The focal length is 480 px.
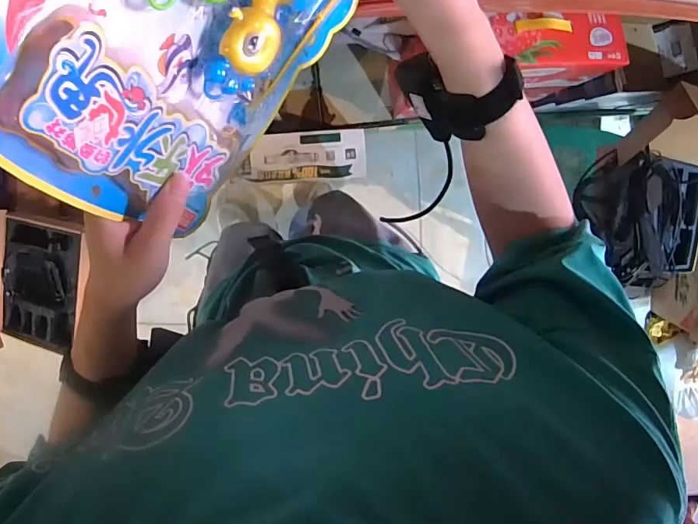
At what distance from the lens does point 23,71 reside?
165mm

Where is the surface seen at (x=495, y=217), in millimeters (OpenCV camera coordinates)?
(120, -30, 379)

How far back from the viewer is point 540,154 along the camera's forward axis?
342 mm

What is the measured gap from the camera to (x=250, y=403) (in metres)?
0.257

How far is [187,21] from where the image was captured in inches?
9.78

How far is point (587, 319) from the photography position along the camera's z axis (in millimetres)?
290

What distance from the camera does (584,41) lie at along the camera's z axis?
0.667 m

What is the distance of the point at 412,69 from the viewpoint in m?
0.351

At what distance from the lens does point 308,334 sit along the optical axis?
33.3cm

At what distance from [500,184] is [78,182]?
288 millimetres

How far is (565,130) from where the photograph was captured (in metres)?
1.405

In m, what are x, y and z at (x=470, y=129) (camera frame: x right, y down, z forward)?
(0.092, -0.090, 0.335)

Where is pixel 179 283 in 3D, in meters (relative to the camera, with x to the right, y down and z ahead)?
(-0.509, 0.072, 1.404)
